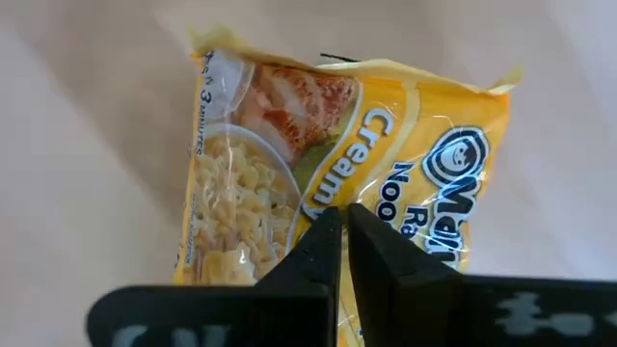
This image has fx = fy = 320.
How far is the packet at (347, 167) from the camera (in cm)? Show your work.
Actual size ≈ 10.0 cm
Endpoints: (191, 155), (488, 178)
Size in pixels = sqrt((488 - 191)^2 + (178 - 155)^2) = 298 px
Distance = focal length * actual size / size in pixels = 320 * 10.0 / 298 = 10.7 cm
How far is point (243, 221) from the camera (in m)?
0.10
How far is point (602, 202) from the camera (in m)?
0.15
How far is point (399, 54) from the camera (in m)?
0.13
